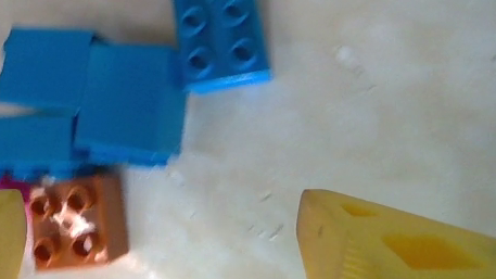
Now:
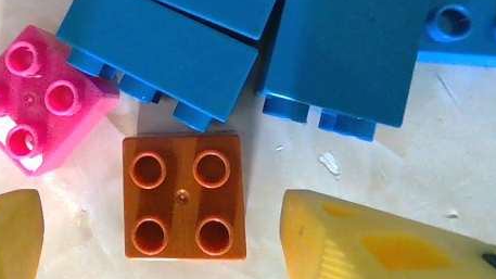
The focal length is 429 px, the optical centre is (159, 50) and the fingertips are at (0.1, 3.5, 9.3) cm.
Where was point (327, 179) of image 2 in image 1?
[177, 191]
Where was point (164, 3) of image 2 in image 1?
[23, 105]
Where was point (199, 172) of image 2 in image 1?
[70, 204]
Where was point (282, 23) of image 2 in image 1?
[87, 96]
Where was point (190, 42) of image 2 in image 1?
[40, 124]
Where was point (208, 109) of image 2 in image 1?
[56, 161]
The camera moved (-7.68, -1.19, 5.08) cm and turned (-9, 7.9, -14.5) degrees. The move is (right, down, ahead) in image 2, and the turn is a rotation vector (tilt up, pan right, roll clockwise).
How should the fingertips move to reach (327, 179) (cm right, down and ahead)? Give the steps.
Match in image 1: (177, 191)
Lens distortion: small
With the camera's turn undone = (177, 191) rotated by (9, -7.9, 14.5) degrees = (92, 114)
Shift in x = 92 - 327 = -235 px
Pixels from centre = 92 - 159 = -67 px
Depth = (focal length * move right - pixels from centre * move ahead) / shift = (429 * (-7.68) - (-67) * 5.08) / (-235) = (-3294.72 - (-340.36)) / (-235) = -2954.36 / (-235) = 12.6 cm
Right of the camera = (x - centre x) * depth / focal length = (327 - 159) * 12.6 / 429 = 4.9 cm
Down from the camera = (y - centre y) * depth / focal length = (179 - 50) * 12.6 / 429 = 3.8 cm
Offset = (right, down, depth) - fingertips = (4.9, 3.8, 12.6) - (0.1, 3.5, 9.3) = (4.8, 0.3, 3.3) cm
Would the fingertips close on that exact spot? no
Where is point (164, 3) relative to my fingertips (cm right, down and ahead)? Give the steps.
Match in image 1: (23, 105)
Lens distortion: small
With the camera's turn undone = (23, 105) rotated by (9, -7.9, 14.5) degrees = (-46, -6)
Shift in x = -46 - 164 = -210 px
Pixels from centre = -46 - 159 = -205 px
Depth = (focal length * move right - pixels from centre * move ahead) / shift = (429 * (-7.68) - (-205) * 5.08) / (-210) = (-3294.72 - (-1041.4)) / (-210) = -2253.32 / (-210) = 10.7 cm
Right of the camera = (x - centre x) * depth / focal length = (164 - 159) * 10.7 / 429 = 0.1 cm
Down from the camera = (y - centre y) * depth / focal length = (3 - 50) * 10.7 / 429 = -1.2 cm
Offset = (right, down, depth) - fingertips = (0.1, -1.2, 10.7) - (0.1, 3.5, 9.3) = (0.0, -4.7, 1.4) cm
Would the fingertips close on that exact spot? no
